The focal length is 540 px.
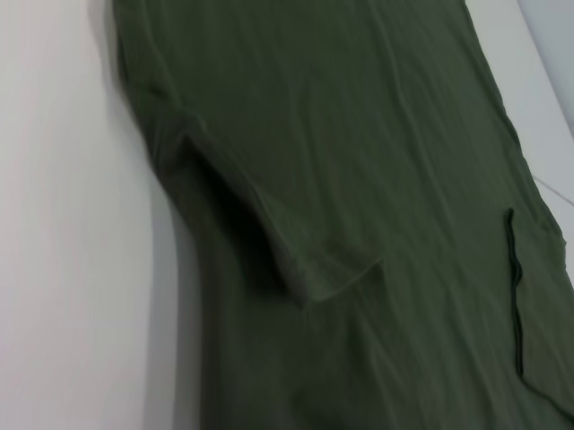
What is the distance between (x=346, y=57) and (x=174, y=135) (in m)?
0.206

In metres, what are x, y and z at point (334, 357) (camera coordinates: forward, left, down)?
(0.245, -0.024, 0.063)

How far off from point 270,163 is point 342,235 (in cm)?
5.7

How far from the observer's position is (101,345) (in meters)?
0.176

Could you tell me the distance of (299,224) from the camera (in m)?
0.248

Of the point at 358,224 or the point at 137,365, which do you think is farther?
the point at 358,224

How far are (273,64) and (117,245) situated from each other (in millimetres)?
164

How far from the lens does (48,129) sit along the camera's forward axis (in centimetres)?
19.4

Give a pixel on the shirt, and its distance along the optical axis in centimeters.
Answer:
[359, 179], 33.2 centimeters

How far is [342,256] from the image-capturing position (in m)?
0.256

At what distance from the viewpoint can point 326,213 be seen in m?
0.292

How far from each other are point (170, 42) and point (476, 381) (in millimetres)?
266

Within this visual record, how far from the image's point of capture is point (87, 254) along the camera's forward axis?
0.607 ft

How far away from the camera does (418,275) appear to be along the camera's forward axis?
1.111ft

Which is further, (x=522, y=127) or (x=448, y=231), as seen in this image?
(x=522, y=127)

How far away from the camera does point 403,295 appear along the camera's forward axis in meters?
0.316

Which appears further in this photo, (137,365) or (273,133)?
(273,133)

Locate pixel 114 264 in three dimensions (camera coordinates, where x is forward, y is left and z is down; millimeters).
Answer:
(191, 58, 16)
